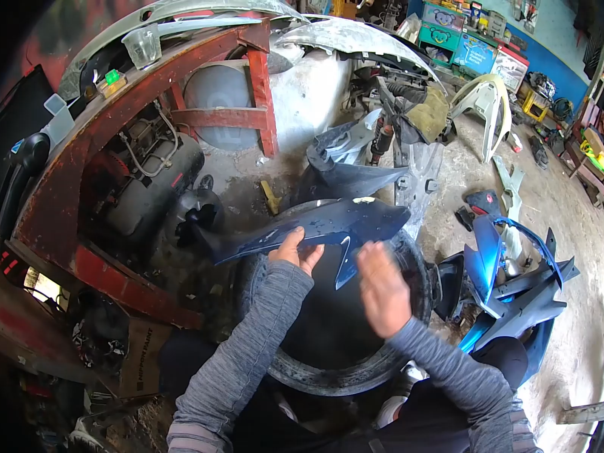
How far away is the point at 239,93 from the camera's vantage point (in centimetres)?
82.8

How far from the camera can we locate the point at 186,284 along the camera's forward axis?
76.4 cm

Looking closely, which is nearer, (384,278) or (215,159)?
(384,278)

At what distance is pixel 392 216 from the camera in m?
0.426

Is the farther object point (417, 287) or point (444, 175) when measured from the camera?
point (444, 175)

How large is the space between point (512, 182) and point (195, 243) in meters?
1.651

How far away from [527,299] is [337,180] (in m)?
0.847

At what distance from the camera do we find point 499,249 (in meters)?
0.552

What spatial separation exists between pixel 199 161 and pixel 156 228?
1.042ft

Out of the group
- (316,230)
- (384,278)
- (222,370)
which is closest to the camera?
(222,370)

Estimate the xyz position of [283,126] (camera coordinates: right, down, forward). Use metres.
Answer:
(-0.085, -0.425, 0.925)

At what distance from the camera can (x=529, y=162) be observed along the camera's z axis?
104.9 cm

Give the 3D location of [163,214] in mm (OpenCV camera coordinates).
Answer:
(-533, -49, 779)

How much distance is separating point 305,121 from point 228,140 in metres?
0.409

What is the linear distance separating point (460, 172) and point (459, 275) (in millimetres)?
623

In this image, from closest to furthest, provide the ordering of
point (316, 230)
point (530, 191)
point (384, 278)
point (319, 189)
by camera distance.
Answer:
point (384, 278)
point (316, 230)
point (319, 189)
point (530, 191)

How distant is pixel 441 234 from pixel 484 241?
221 mm

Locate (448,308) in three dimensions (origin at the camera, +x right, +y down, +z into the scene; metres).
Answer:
(0.519, 0.293, 0.672)

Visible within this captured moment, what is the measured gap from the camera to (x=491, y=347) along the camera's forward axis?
0.283m

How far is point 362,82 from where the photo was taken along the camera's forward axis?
112.9 centimetres

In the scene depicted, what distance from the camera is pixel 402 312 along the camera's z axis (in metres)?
0.315

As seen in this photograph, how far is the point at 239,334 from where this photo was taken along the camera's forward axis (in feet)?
0.921

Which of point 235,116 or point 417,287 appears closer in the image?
point 417,287
